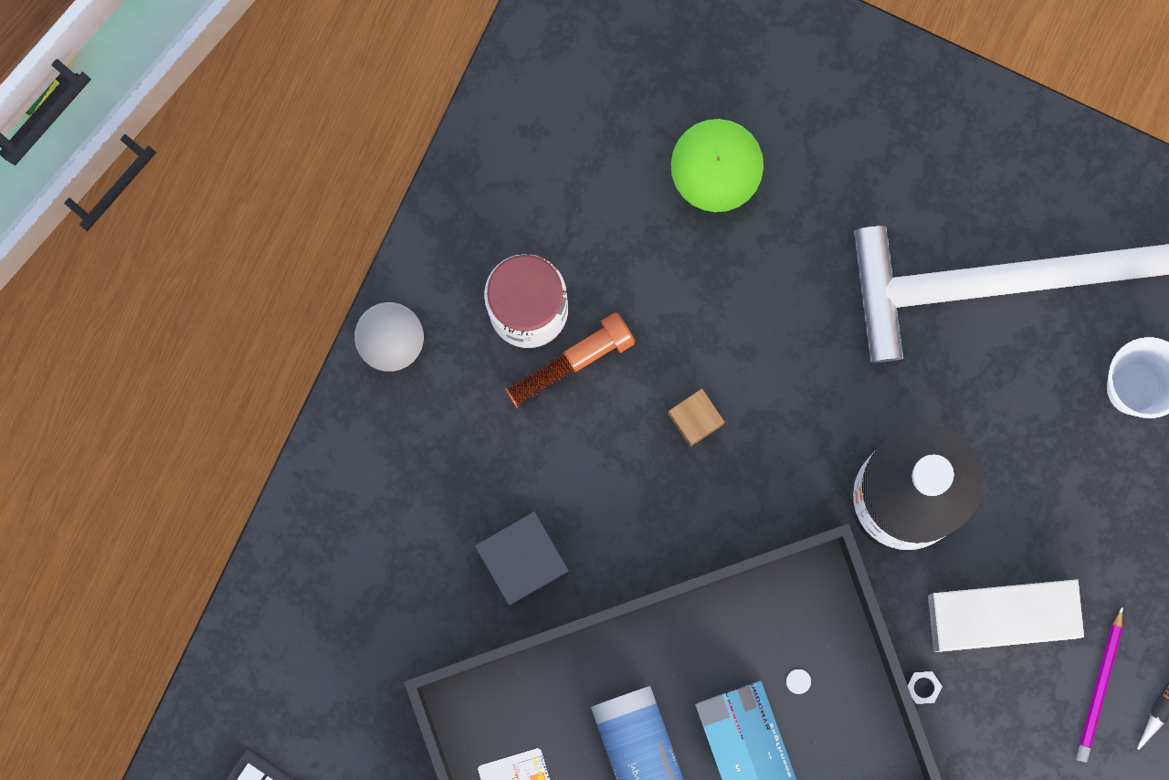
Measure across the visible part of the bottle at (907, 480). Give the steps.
Physical span ≈ 8.6 cm
Endpoints: (876, 449), (957, 529)
Apparent span = √((957 − 876)² + (529 − 449)²) = 114 px
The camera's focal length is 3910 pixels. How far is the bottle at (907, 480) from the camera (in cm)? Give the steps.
Distance = focal length × physical span / apparent span = 3910 × 8.6 / 114 = 295.0 cm
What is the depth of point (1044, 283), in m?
3.220
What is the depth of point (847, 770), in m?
3.206
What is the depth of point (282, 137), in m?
4.034
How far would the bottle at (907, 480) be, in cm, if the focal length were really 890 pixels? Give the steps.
Distance = focal length × physical span / apparent span = 890 × 8.6 / 114 = 67.1 cm
